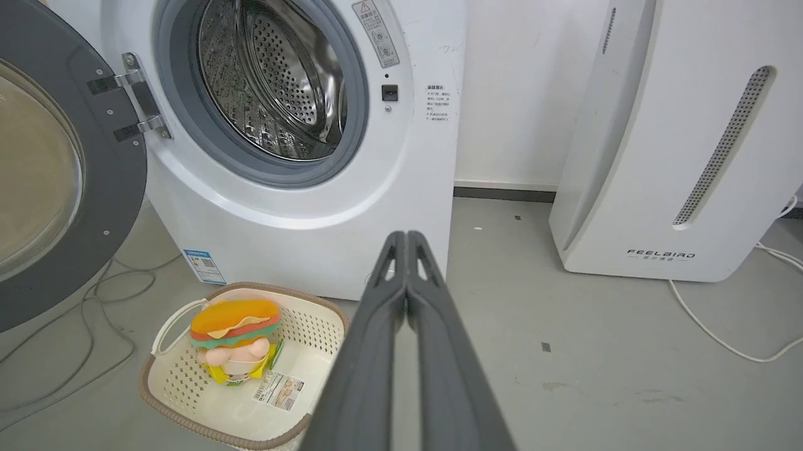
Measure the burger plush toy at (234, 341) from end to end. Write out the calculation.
True span ≈ 15.2 cm
Opposite edges: (234, 300), (236, 384)
Span in the image = √((236 − 234)² + (384 − 300)²) = 84 px
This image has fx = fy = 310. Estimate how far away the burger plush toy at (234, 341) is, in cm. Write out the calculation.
Distance from the camera = focal length × true span ÷ span in the image = 310 × 15.2 ÷ 84 = 56.1 cm
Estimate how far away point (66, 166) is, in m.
0.410
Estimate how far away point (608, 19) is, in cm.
56.2
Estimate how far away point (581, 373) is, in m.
0.573
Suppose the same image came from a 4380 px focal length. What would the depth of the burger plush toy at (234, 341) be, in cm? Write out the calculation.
Distance from the camera = focal length × true span ÷ span in the image = 4380 × 15.2 ÷ 84 = 792.6 cm
